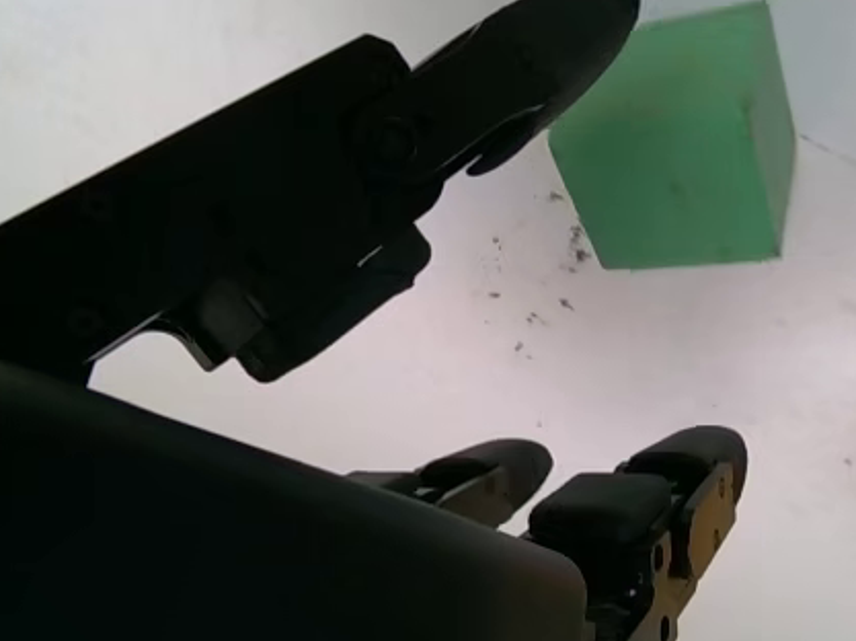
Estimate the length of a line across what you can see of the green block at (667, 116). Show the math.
Real size ≈ 6.4 cm
Edge pixels: (647, 23), (699, 264)
Apparent size = √((699 - 647)² + (264 - 23)²) = 247 px
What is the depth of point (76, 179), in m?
0.367
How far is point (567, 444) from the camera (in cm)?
41.7
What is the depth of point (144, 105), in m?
0.310
